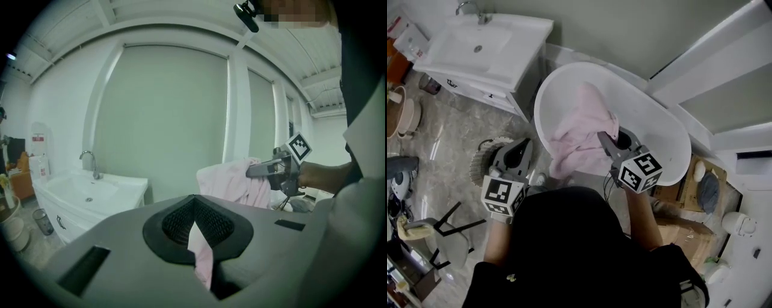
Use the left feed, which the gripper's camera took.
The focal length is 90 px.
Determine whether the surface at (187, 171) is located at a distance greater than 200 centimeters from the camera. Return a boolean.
False

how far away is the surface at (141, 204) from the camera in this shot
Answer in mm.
708

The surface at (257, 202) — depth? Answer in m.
0.192

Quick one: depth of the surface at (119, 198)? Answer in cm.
48.5

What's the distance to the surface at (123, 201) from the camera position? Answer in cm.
46.3

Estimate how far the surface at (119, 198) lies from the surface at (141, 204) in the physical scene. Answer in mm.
281

